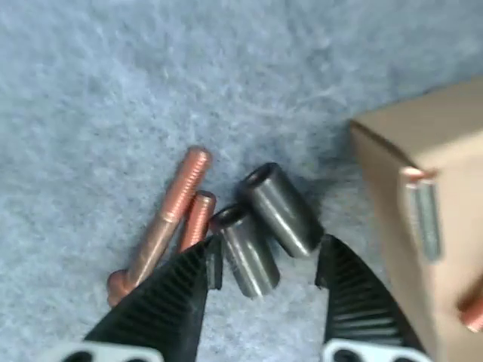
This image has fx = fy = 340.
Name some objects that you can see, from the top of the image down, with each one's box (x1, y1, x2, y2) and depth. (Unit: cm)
1. cardboard box: [351, 78, 483, 362], 8.5 cm
2. copper bolt: [107, 146, 211, 307], 12.5 cm
3. dark metal cylinder: [238, 163, 324, 258], 11.9 cm
4. copper bolt: [178, 191, 216, 253], 13.1 cm
5. dark metal cylinder: [211, 204, 280, 298], 12.7 cm

